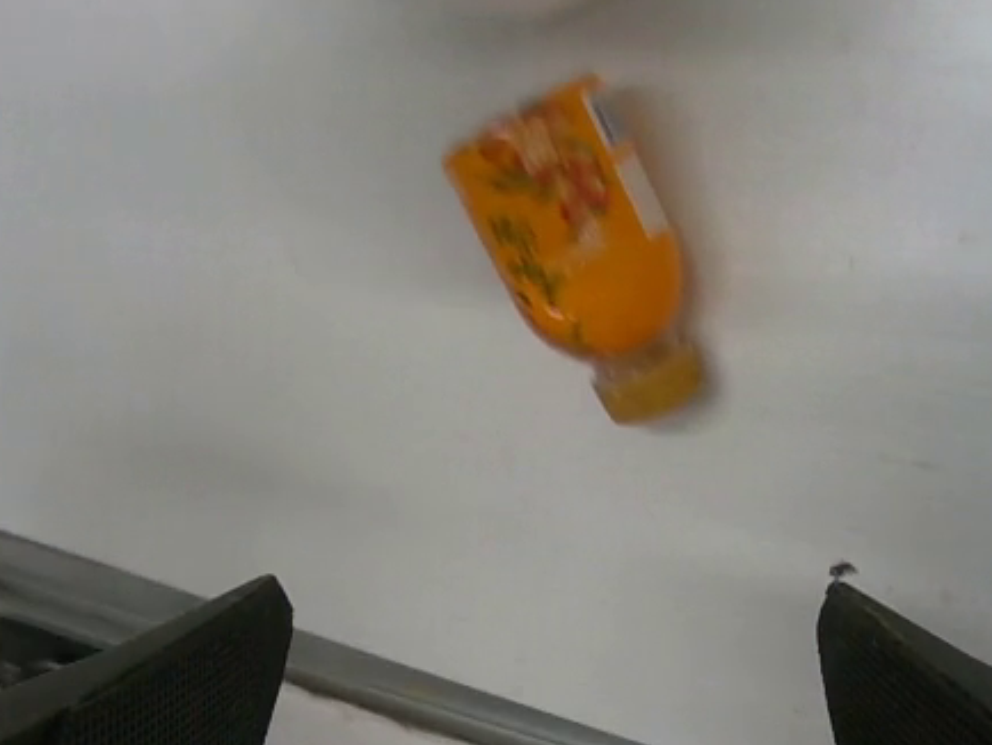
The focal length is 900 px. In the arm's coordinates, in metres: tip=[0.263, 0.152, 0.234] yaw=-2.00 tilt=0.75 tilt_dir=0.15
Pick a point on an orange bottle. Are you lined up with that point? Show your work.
Orange bottle: pixel (558, 199)
Where the gripper would land if lowered vertically: (836, 400)
Offset right in the picture ≈ -0.082 m
Offset up in the picture ≈ 0.069 m
Picture right, in the arm's axes = (cos(yaw), sin(yaw)) = (cos(-2.00), sin(-2.00)) = (-0.416, -0.909)
Picture up, in the arm's axes = (-sin(yaw), cos(yaw)) = (0.909, -0.416)
Move = offset right × picture right + offset up × picture up = -0.082 × (-0.416, -0.909) + 0.069 × (0.909, -0.416) = (0.097, 0.046) m
Goal = tip + move = (0.263, 0.152) + (0.097, 0.046) = (0.360, 0.198) m
Distance to move = √(0.097² + 0.046²) = 0.107 m
Lined up (within 0.02 m)? 0.107 ≥ 0.02, so no
